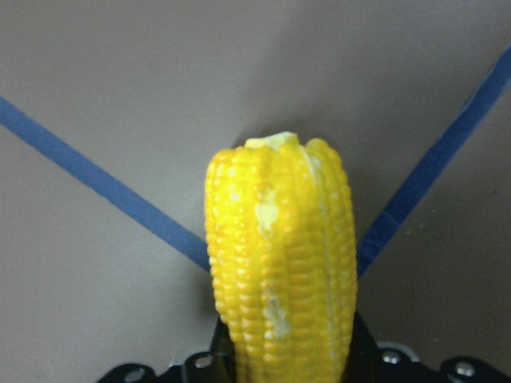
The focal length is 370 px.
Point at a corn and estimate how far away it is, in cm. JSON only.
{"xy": [279, 215], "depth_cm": 10.6}
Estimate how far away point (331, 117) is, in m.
0.152
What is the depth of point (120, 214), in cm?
16.0
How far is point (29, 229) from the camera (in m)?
0.163
